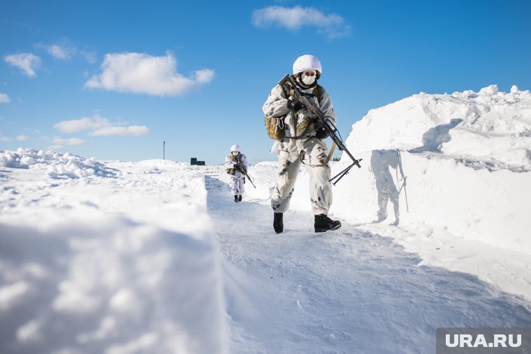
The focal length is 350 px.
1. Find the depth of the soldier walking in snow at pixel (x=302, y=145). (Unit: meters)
approx. 3.48 m
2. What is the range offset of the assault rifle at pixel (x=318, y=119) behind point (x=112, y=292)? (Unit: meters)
approx. 2.30 m
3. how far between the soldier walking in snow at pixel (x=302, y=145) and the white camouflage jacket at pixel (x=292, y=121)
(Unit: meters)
approx. 0.27 m
